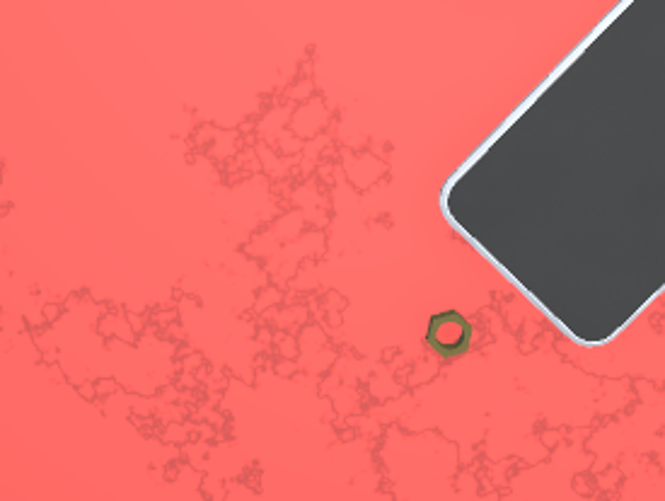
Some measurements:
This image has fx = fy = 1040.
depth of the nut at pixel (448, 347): 33.0 centimetres
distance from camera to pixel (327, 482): 34.2 centimetres
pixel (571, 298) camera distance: 32.3 centimetres
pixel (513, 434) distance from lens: 33.9 centimetres
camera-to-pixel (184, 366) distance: 33.5 centimetres
